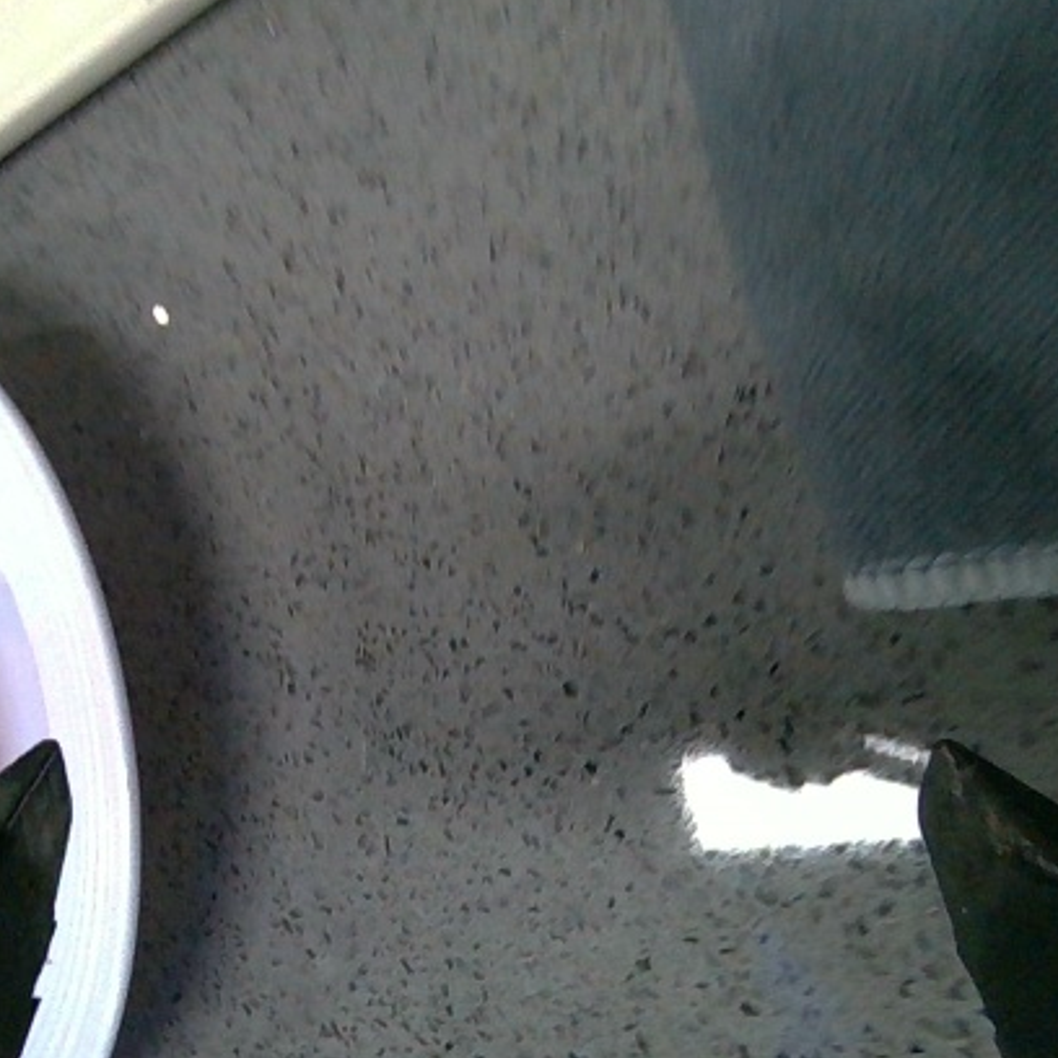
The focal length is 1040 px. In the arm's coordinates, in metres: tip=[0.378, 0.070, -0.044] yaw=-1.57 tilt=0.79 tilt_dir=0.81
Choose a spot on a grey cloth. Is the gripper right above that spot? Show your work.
Grey cloth: pixel (960, 97)
Going straight down, the gripper lands at: (714, 683)
Gap right in the image ≈ 0.034 m
Gap up in the image ≈ 0.079 m
Image right, in the arm's axes = (cos(yaw), sin(yaw)) = (cos(-1.57), sin(-1.57)) = (0.001, -1.000)
Image up, in the arm's axes = (-sin(yaw), cos(yaw)) = (1.000, 0.001)
Move = gap right × image right + gap up × image up = 0.034 × (0.001, -1.000) + 0.079 × (1.000, 0.001) = (0.079, -0.034) m
New position = tip + move = (0.378, 0.070) + (0.079, -0.034) = (0.457, 0.036) m
Length of the move = √(0.079² + (-0.034)²) = 0.086 m
Lined up (within 0.02 m)? 0.086 ≥ 0.02, so no
